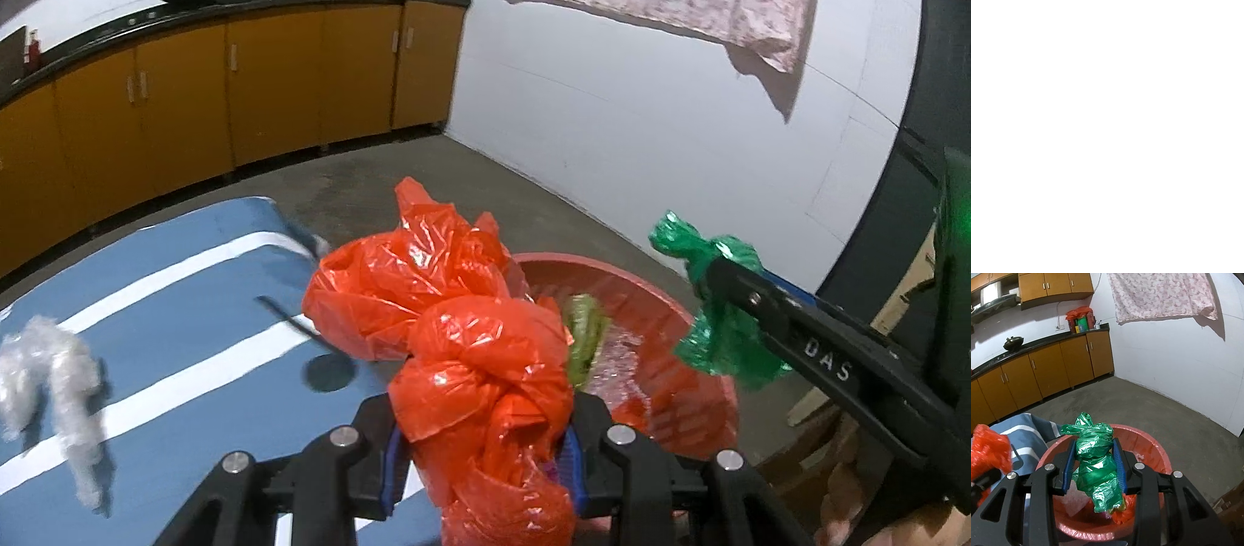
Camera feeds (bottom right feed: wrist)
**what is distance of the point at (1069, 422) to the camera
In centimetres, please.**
about 119.5 centimetres

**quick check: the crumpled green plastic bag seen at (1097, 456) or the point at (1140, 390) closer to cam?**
the crumpled green plastic bag seen at (1097, 456)

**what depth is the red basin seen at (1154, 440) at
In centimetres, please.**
about 26.9 centimetres

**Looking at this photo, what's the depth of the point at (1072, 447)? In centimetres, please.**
about 10.1 centimetres

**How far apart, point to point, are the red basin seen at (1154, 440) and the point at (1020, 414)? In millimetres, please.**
about 491 millimetres

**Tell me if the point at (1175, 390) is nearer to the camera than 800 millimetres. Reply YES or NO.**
NO

